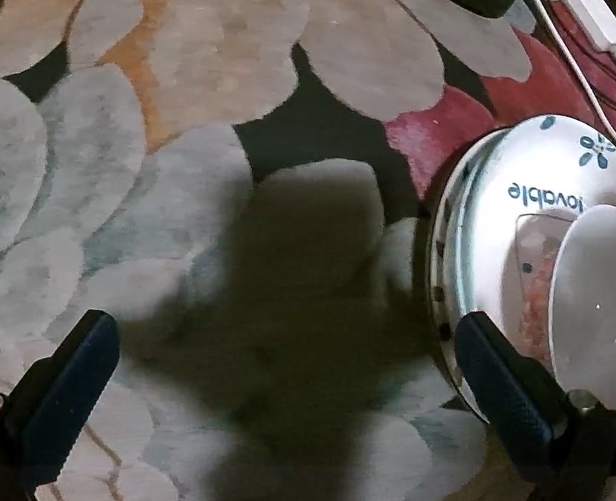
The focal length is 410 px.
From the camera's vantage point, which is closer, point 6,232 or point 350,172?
point 6,232

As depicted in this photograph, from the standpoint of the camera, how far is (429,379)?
22.0 cm

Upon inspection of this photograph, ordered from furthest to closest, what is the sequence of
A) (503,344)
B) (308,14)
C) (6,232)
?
(308,14), (6,232), (503,344)

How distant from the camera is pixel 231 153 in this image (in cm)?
21.1

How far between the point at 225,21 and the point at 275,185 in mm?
113

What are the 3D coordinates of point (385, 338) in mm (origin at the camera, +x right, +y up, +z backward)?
(41, -48, -216)

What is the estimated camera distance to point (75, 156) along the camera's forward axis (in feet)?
0.613

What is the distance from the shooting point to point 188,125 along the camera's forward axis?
20.7 centimetres

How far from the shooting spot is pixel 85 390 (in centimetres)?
8.8

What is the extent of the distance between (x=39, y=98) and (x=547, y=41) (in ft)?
1.426

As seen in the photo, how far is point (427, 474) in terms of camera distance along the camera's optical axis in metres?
0.206

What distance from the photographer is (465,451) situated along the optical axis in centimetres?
21.5

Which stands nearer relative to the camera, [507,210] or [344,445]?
[344,445]

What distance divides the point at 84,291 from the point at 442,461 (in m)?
0.214

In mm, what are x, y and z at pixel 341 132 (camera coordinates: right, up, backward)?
(20, 68, -232)

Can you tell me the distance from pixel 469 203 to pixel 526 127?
63 mm

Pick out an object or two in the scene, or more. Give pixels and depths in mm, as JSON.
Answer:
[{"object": "rug", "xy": [173, 34], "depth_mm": 214}]

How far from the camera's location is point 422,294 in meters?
0.228
